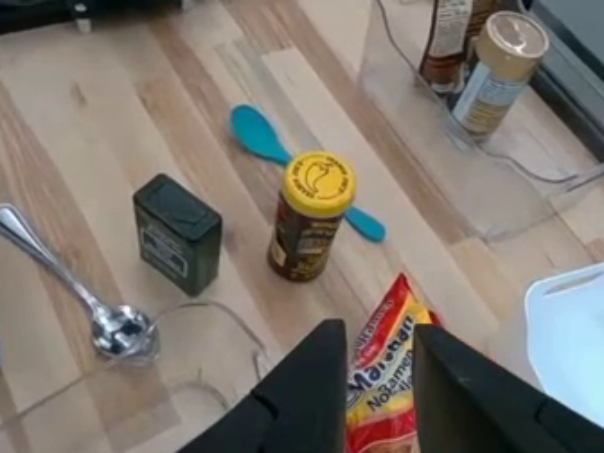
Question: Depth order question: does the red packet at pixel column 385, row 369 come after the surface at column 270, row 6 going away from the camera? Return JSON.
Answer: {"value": false}

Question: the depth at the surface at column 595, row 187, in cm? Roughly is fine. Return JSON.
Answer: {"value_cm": 59}

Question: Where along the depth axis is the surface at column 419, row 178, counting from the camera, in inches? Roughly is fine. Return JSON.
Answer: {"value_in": 22}

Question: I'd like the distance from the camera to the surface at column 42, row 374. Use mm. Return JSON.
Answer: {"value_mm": 401}

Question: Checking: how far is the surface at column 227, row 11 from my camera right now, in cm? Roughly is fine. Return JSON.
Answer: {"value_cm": 63}

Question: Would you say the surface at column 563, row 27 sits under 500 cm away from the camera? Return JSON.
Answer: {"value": true}

